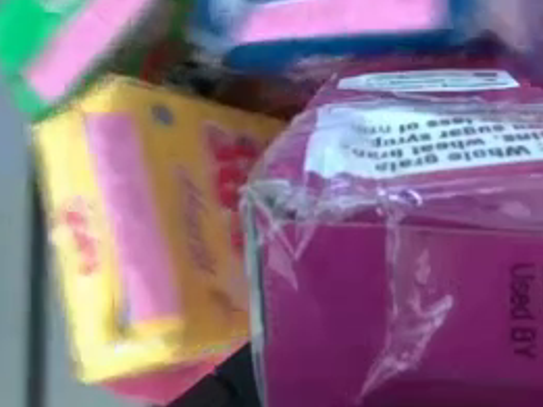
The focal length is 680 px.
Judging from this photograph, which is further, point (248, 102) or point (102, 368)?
point (248, 102)

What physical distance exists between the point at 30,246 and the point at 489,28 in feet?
5.619

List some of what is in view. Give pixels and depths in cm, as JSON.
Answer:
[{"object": "yellow carton", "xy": [134, 229], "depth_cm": 17.2}, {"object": "purple carton", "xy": [500, 331], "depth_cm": 5.5}]

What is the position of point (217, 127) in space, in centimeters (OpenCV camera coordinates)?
(-1.6, -2.3, 21.1)

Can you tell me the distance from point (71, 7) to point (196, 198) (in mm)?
61

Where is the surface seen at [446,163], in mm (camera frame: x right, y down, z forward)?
(16, -4, 60)

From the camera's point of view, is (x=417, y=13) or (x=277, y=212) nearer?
(x=277, y=212)

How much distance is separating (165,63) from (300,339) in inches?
6.29

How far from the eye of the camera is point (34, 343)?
5.608 ft

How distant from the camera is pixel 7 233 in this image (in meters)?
1.774

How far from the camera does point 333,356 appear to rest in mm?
59

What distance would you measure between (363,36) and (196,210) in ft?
0.236

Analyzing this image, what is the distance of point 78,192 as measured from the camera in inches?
7.07

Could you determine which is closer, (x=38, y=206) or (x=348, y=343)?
(x=348, y=343)

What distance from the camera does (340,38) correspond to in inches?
5.82

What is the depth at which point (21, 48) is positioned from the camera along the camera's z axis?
7.87 inches

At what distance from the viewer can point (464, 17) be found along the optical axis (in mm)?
133

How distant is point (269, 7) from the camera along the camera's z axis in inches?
6.27
